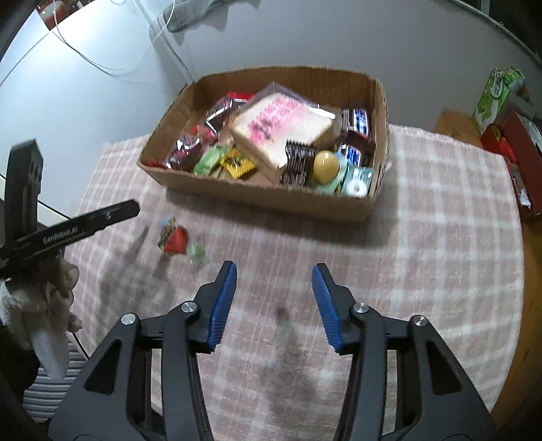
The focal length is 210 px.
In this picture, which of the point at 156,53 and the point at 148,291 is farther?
the point at 156,53

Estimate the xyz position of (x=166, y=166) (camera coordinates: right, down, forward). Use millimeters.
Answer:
(-134, -62, 237)

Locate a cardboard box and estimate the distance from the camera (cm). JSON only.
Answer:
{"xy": [271, 200], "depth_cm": 17.8}

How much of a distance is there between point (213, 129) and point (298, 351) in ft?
0.87

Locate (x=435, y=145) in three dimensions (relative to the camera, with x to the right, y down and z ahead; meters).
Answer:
(0.208, -0.088, 0.194)

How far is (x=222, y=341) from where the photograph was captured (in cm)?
17.1

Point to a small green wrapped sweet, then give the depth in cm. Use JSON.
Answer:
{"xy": [196, 253], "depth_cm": 21.4}

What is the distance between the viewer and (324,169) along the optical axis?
0.571 feet

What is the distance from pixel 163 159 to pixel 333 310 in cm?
26.3

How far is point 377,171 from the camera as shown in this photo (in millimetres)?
146

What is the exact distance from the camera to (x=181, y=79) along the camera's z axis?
0.62m

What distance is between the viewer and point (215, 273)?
0.661ft

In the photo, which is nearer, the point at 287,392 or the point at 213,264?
the point at 287,392

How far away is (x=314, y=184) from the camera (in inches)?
7.11

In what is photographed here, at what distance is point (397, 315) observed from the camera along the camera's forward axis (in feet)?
0.48

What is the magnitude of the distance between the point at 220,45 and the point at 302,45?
0.26m

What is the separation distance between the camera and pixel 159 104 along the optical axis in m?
0.56

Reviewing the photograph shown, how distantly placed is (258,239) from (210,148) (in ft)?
0.45
